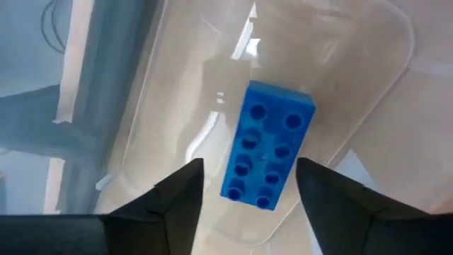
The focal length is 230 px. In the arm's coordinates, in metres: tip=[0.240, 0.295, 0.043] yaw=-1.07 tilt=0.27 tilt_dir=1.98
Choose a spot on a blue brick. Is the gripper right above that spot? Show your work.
Blue brick: at (267, 144)
Spot straight below the gripper: (251, 166)
Offset right in the picture ≈ 0.008 m
Offset up in the picture ≈ 0.012 m
Picture right, in the arm's axes = (cos(yaw), sin(yaw)) = (cos(-1.07), sin(-1.07)) = (0.480, -0.877)
Picture up, in the arm's axes = (-sin(yaw), cos(yaw)) = (0.877, 0.480)
Move = offset right × picture right + offset up × picture up = 0.008 × (0.480, -0.877) + 0.012 × (0.877, 0.480) = (0.014, -0.001) m
Goal = tip + move = (0.240, 0.295) + (0.014, -0.001) = (0.254, 0.294) m
Distance to move = √(0.014² + (-0.001)²) = 0.014 m
Lined up (within 0.02 m)? 0.014 < 0.02, so yes
